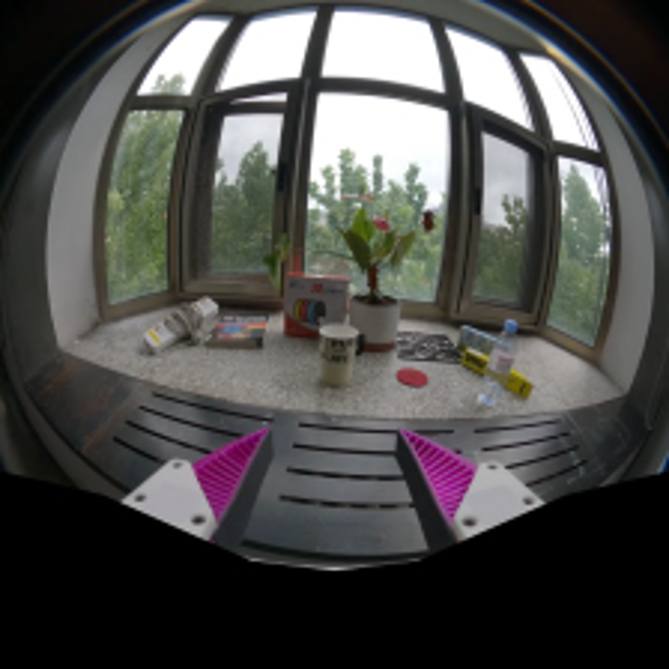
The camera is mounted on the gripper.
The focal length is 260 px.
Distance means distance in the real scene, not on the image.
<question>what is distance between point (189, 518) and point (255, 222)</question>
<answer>1.180 meters</answer>
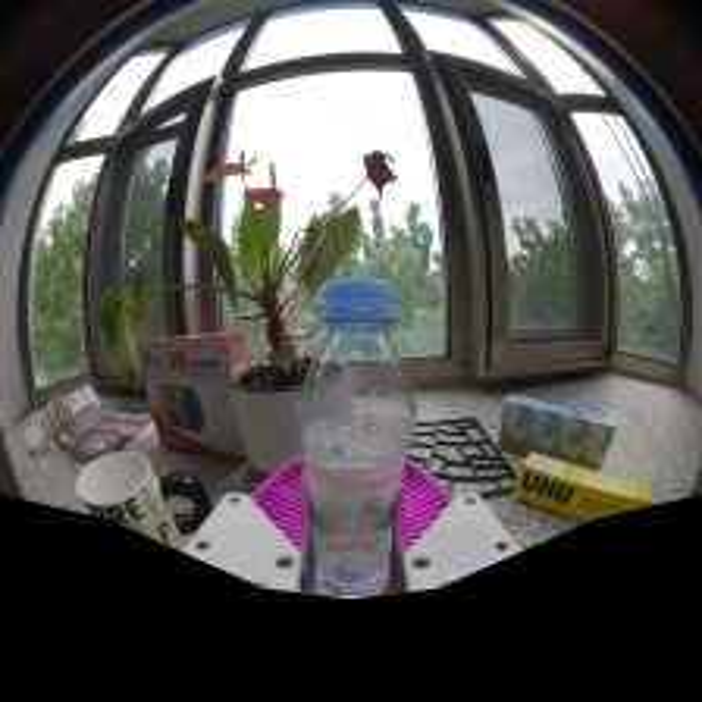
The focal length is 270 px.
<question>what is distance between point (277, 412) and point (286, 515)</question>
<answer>0.220 meters</answer>
